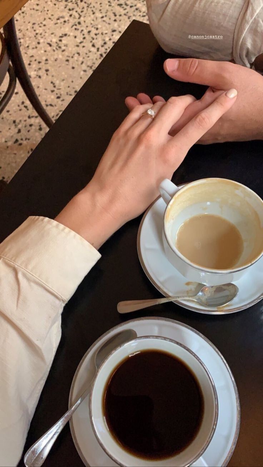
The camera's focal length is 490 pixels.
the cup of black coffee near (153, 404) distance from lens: 44 centimetres
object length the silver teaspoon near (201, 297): 12 centimetres
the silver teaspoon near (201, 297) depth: 47 centimetres
